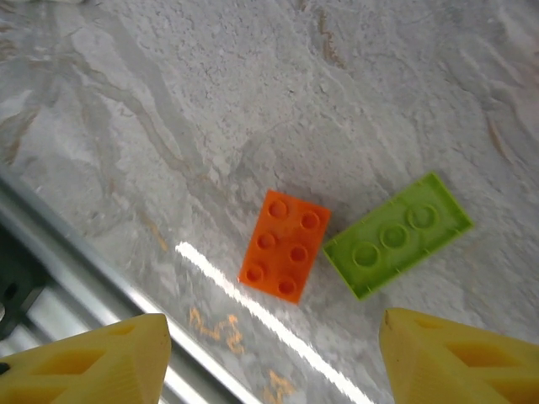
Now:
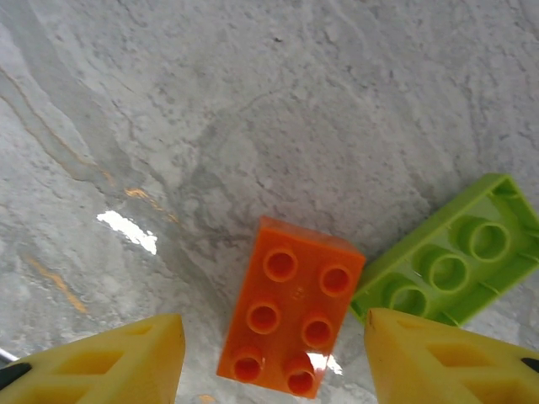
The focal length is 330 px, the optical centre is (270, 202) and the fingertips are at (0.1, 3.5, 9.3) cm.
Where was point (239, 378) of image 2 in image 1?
[249, 280]
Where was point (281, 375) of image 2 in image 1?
[275, 282]
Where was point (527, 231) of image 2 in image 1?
[455, 213]
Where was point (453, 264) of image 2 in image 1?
[399, 232]
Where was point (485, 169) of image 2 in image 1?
[429, 172]
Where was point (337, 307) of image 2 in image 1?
[310, 239]
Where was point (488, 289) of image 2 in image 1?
[423, 250]
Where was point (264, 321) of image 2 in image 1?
[266, 244]
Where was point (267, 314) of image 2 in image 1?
[268, 239]
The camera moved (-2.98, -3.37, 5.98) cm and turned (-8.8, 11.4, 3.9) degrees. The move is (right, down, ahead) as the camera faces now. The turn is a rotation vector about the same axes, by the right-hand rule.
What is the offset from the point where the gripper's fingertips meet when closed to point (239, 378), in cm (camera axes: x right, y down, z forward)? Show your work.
In image 1: (249, 280)
Lens distortion: small
Without the rotation = (249, 280) rotated by (8.8, -11.4, -3.9) degrees = (186, 233)
Disparity in y = 233 - 378 = -145 px
Pixels from centre = 233 - 202 = 31 px
Depth = (focal length * move down - pixels from centre * move ahead) / disparity = (330 * (-3.37) - 31 * 5.98) / (-145) = (-1112.1 - 185.38) / (-145) = -1297.48 / (-145) = 8.9 cm
Right of the camera = (x - centre x) * depth / focal length = (239 - 270) * 8.9 / 330 = -0.8 cm
Down from the camera = (y - centre y) * depth / focal length = (378 - 202) * 8.9 / 330 = 4.7 cm
From the fingertips = (right, down, depth) - fingertips = (-0.8, 4.7, 8.9) - (0.1, 3.5, 9.3) = (-0.9, 1.2, -0.4) cm
Is that point where the fingertips would close? yes
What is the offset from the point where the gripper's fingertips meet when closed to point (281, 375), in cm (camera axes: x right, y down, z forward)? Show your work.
In image 1: (275, 282)
Lens distortion: small
Without the rotation = (275, 282) rotated by (8.8, -11.4, -3.9) degrees = (213, 232)
Disparity in y = 232 - 375 = -143 px
Pixels from centre = 232 - 202 = 30 px
Depth = (focal length * move down - pixels from centre * move ahead) / disparity = (330 * (-3.37) - 30 * 5.98) / (-143) = (-1112.1 - 179.4) / (-143) = -1291.5 / (-143) = 9.0 cm
Right of the camera = (x - centre x) * depth / focal length = (281 - 270) * 9.0 / 330 = 0.3 cm
Down from the camera = (y - centre y) * depth / focal length = (375 - 202) * 9.0 / 330 = 4.7 cm
From the fingertips = (right, down, depth) - fingertips = (0.3, 4.7, 9.0) - (0.1, 3.5, 9.3) = (0.2, 1.2, -0.3) cm
Is that point where the fingertips would close? yes
